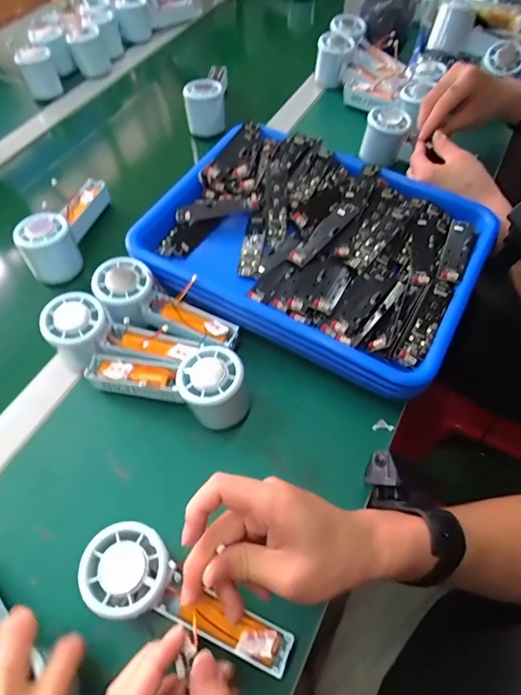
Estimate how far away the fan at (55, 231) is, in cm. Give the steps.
Edges: (16, 249), (109, 194)
True span ~ 13.0 cm
Span in pixels = sqrt((109 - 16)**2 + (249 - 194)**2) = 108 px
Focal length ~ 430 px
Depth = focal length * true span / span in pixels = 430 * 13.0 / 108 = 51.8 cm
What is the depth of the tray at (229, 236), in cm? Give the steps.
Edges: (136, 221), (445, 356)
True span ~ 35.8 cm
Span in pixels = sqrt((445 - 136)**2 + (356 - 221)**2) = 337 px
Depth = focal length * true span / span in pixels = 430 * 35.8 / 337 = 45.7 cm
